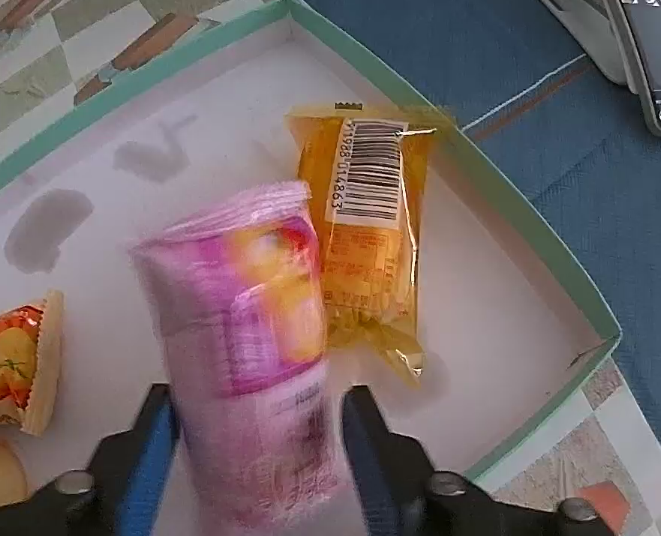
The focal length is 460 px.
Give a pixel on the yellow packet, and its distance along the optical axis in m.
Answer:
(364, 234), 0.150 m

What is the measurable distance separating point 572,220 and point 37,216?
0.271m

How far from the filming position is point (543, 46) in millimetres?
246

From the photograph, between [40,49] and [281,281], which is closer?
[281,281]

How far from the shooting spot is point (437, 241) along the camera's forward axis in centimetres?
19.5

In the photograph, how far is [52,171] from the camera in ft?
0.700

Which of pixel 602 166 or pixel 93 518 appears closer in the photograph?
pixel 93 518

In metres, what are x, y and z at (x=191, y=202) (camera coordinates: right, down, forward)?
(-0.064, -0.031, 0.206)

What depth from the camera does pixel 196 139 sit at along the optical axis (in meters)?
0.221

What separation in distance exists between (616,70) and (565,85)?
45 millimetres

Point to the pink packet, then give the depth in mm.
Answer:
(247,339), 94 mm

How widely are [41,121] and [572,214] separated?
0.998ft

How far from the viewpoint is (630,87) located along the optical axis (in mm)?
213

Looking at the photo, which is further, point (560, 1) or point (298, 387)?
point (560, 1)

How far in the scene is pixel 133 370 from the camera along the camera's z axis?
0.177m

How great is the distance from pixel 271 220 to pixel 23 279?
0.162m

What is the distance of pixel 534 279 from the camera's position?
0.184 m

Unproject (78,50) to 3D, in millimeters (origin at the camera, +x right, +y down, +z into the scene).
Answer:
(-169, -155, 261)

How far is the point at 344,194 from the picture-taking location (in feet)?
0.505

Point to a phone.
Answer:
[649,24]
